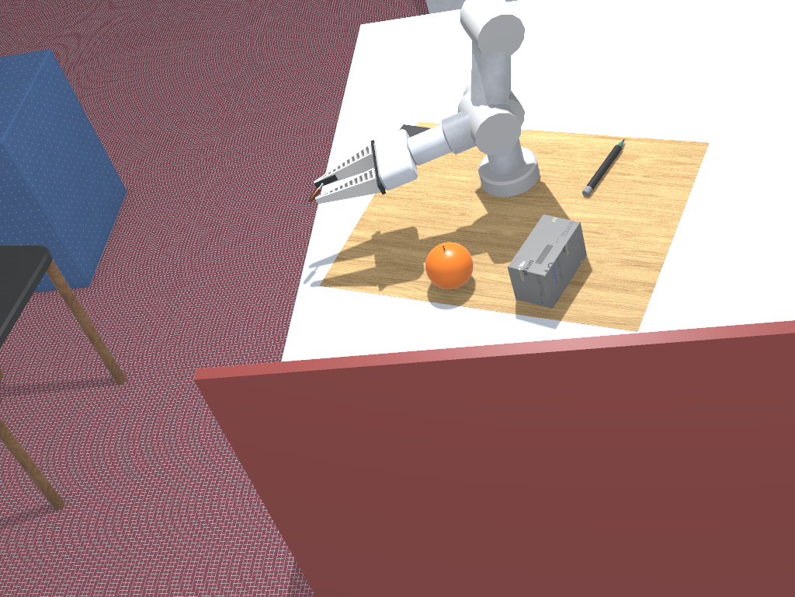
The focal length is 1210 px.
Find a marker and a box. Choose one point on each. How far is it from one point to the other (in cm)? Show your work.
Marker: pixel (602, 169), depth ≈ 203.8 cm
Box: pixel (547, 261), depth ≈ 183.1 cm
Offset across the image ≈ 20.1 cm
Depth offset = 203.8 − 183.1 = 20.7 cm
Distance = √(offset across the image² + depth offset²) = √(20.1² + 20.7²) = 28.9 cm
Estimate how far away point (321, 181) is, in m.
2.001
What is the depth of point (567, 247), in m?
1.854
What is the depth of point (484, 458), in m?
1.686
